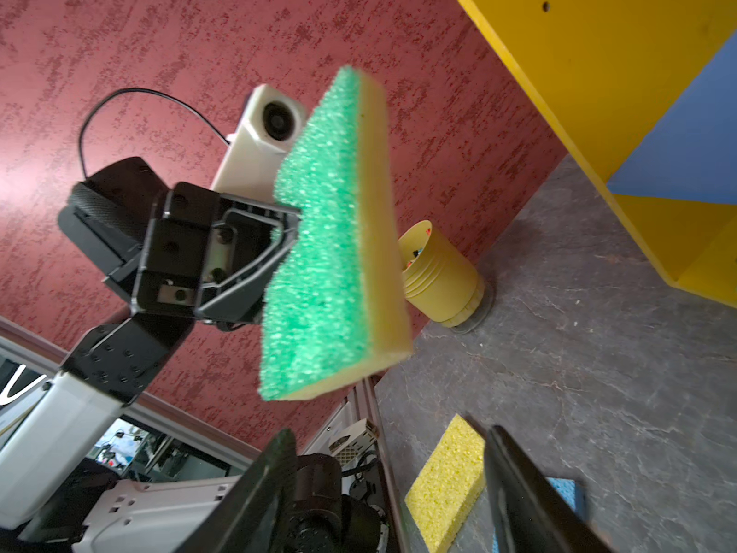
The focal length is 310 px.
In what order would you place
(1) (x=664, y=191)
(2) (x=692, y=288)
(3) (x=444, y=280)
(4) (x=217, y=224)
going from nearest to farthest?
(4) (x=217, y=224)
(1) (x=664, y=191)
(2) (x=692, y=288)
(3) (x=444, y=280)

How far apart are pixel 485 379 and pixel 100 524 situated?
1.467 feet

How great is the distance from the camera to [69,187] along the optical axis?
1.733 feet

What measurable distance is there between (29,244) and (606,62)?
81.6cm

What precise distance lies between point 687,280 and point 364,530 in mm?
416

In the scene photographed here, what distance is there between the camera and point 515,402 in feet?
1.190

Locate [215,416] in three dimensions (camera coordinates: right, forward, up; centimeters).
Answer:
(-32.4, 68.5, -27.8)

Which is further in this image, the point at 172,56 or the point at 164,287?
the point at 172,56

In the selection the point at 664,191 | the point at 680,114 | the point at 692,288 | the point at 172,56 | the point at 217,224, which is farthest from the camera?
the point at 172,56

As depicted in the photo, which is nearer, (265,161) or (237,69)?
(265,161)

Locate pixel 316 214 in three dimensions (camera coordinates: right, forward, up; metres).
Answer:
(-0.018, 0.108, 0.020)

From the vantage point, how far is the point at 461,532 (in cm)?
33.0

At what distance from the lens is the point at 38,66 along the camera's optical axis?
47.8 cm

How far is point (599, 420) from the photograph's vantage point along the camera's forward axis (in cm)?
28.3

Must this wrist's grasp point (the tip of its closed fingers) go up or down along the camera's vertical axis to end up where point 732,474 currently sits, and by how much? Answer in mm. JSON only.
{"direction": "down", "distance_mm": 78}

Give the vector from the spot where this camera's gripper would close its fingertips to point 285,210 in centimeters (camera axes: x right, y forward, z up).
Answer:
(-3.9, 3.8, 7.4)

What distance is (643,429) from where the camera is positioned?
25.2 cm

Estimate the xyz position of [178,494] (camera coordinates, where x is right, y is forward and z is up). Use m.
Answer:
(-0.209, 0.360, -0.225)

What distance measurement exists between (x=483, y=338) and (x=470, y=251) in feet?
0.797

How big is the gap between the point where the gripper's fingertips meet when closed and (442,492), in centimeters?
33.1

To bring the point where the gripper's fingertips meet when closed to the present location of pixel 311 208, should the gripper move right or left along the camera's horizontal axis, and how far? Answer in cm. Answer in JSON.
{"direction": "left", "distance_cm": 2.5}

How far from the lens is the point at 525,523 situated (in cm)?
6.7

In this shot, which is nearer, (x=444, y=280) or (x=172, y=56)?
(x=444, y=280)

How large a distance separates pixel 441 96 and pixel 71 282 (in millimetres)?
729

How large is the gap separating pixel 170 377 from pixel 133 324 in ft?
1.609

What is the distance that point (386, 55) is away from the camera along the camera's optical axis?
53.1 centimetres

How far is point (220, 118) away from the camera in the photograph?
1.731ft
